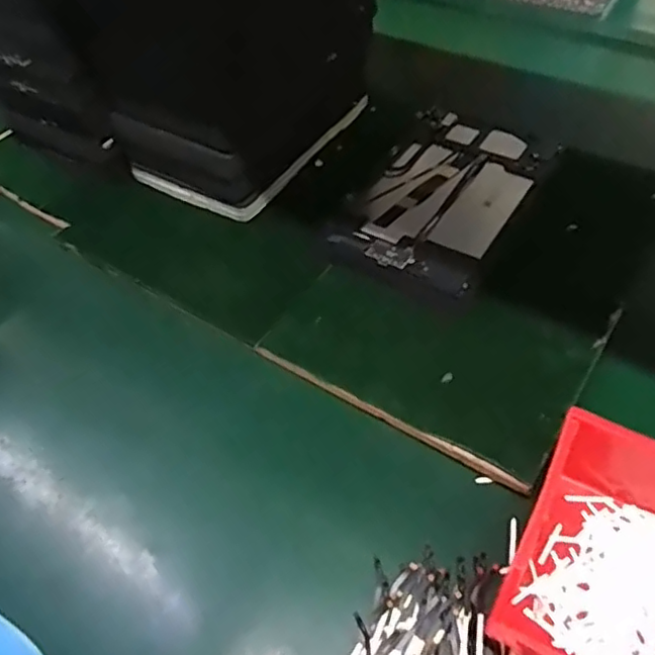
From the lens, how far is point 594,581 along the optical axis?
15.23 inches

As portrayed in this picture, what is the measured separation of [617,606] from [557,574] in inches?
1.45

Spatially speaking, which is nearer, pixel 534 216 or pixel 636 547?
pixel 636 547

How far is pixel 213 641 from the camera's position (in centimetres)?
63.4

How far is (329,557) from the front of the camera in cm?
63.5

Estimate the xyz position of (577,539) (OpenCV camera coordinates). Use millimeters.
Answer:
(164, 139, 405)

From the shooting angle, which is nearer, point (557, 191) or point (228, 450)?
point (557, 191)

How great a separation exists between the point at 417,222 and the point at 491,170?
0.362 ft

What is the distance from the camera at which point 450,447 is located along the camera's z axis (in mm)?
444

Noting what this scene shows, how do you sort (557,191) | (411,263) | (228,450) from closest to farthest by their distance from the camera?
(411,263) → (557,191) → (228,450)

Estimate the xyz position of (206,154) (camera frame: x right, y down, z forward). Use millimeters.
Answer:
(-114, -164, 585)

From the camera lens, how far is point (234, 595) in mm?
644

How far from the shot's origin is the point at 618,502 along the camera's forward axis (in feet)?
1.371

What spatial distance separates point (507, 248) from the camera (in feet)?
1.794

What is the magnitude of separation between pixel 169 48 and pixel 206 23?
0.042 meters

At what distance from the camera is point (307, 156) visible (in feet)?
2.175

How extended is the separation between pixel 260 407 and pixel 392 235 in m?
0.224

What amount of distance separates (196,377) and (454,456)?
0.950ft

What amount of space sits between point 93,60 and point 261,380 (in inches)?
13.36

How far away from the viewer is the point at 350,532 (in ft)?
2.071

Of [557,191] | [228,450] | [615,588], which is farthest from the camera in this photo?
[228,450]

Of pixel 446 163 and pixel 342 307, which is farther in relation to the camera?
pixel 446 163

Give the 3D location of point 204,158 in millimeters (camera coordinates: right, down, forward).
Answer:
(-117, -161, 591)
